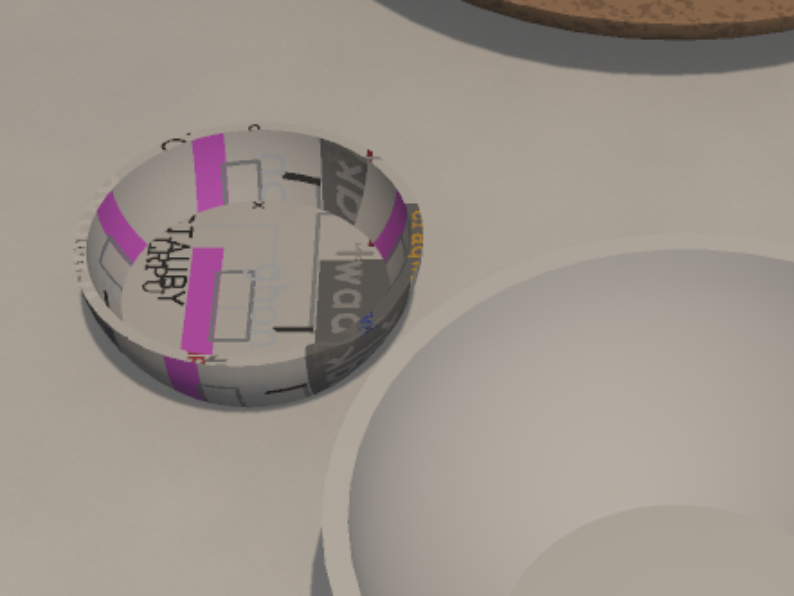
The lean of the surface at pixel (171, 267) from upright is 90 degrees.
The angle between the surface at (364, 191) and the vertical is 17 degrees.
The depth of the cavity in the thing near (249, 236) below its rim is 1.2 centimetres.
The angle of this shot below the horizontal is 46 degrees.
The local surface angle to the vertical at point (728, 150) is 90 degrees.
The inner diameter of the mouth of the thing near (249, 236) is 4.9 centimetres.
